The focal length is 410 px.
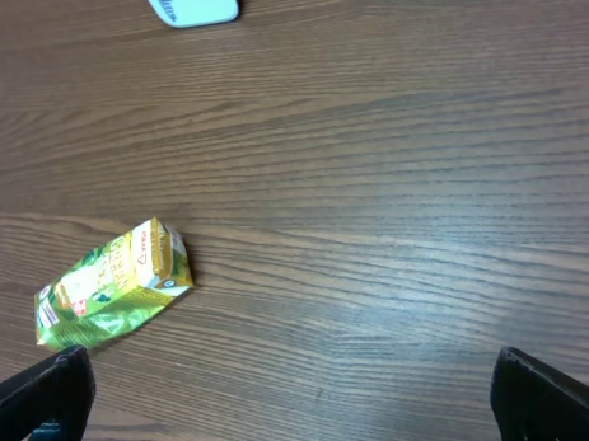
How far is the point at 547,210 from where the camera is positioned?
286 millimetres

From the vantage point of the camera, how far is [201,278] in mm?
349

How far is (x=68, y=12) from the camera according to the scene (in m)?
0.497

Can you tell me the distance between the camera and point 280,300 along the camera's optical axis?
1.064 ft

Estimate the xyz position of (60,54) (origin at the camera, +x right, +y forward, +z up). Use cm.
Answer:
(-27.7, 48.1, 19.8)

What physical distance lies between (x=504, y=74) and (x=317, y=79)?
151 mm

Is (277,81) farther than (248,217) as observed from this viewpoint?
Yes

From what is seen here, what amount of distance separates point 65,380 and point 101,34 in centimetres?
48.9

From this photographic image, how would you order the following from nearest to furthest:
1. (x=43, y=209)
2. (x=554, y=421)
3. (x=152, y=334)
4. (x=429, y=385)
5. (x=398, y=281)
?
1. (x=554, y=421)
2. (x=429, y=385)
3. (x=398, y=281)
4. (x=152, y=334)
5. (x=43, y=209)

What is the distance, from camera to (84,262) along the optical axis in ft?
1.097

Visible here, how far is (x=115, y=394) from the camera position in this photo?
346 mm

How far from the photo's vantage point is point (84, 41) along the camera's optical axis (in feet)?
1.556

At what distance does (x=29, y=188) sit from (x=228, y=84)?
244 mm

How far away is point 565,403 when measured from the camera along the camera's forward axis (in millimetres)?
71

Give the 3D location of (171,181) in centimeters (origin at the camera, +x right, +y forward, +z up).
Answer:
(-11.6, 38.5, 3.7)

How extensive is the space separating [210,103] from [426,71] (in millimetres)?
198

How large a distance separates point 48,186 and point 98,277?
168mm

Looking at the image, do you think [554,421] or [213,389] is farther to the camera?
[213,389]

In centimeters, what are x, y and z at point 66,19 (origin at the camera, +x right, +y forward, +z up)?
(-27.8, 49.4, 24.5)

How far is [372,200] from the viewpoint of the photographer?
0.324 meters

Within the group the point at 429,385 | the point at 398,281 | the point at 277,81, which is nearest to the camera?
the point at 429,385

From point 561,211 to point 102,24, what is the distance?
50.1 cm

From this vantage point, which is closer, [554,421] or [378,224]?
[554,421]
